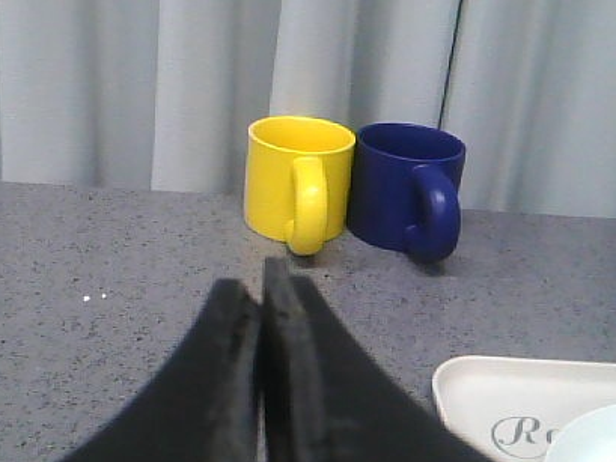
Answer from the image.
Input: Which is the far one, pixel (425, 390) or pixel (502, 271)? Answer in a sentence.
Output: My answer is pixel (502, 271).
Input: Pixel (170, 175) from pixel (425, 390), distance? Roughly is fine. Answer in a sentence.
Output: My estimate is 324 mm.
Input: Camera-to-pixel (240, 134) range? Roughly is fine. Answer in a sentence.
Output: It's about 678 mm away.
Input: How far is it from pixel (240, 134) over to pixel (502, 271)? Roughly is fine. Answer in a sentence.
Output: It comes to 258 mm.
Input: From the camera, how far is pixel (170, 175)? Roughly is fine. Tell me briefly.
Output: 672 mm.
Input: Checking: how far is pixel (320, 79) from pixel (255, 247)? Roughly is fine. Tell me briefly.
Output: Straight line: 162 mm.
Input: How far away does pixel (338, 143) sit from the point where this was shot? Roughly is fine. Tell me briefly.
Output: Somewhere near 620 mm.
